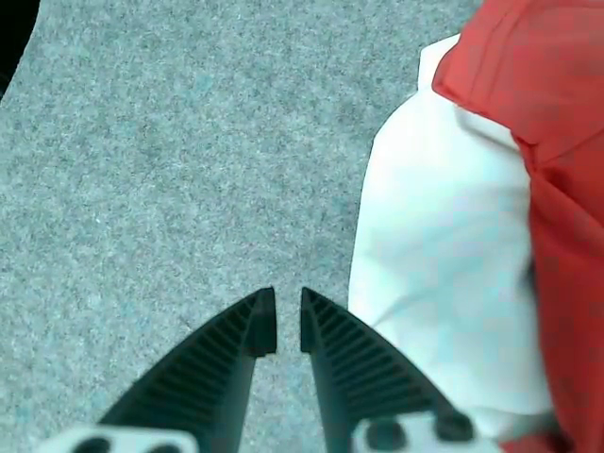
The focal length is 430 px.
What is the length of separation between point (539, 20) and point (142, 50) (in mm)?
192

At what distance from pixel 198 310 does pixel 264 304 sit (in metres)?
0.120

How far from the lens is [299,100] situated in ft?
0.720

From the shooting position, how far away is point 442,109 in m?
0.168

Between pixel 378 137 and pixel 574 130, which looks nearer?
pixel 574 130

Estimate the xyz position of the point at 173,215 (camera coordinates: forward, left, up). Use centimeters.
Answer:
(23.4, 7.0, 0.6)

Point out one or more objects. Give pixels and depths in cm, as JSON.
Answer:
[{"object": "white shirt", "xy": [444, 284], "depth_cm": 15.6}]

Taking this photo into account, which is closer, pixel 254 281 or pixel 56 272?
pixel 254 281

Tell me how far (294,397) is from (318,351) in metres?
0.133

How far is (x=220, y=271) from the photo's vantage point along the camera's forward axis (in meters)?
0.230

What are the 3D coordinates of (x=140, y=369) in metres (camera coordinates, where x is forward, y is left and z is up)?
(0.241, 0.090, -0.080)

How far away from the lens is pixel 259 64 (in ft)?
0.732

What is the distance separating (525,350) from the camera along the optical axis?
14.5cm

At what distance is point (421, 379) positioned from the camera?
0.089 metres

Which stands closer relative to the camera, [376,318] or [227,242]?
[376,318]

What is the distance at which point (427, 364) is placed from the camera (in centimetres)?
15.7

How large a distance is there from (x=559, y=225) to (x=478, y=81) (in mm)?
56

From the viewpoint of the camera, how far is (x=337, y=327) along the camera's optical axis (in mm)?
112
